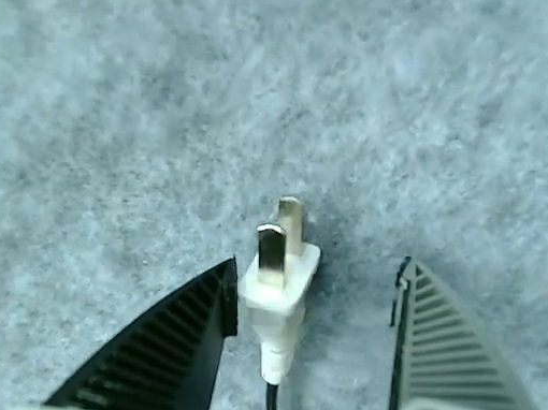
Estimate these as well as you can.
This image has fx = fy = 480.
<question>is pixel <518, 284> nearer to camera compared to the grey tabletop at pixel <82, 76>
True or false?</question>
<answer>false</answer>
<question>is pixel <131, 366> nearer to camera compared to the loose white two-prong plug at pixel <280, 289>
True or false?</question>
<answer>true</answer>
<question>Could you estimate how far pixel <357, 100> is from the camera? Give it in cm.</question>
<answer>Looks like 10.7 cm.</answer>
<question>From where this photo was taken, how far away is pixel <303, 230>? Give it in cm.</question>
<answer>Roughly 12.4 cm from the viewpoint.</answer>
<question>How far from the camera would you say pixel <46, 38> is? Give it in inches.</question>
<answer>Roughly 4.1 in.</answer>
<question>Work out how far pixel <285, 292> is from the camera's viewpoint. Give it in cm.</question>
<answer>That's 11.8 cm.</answer>
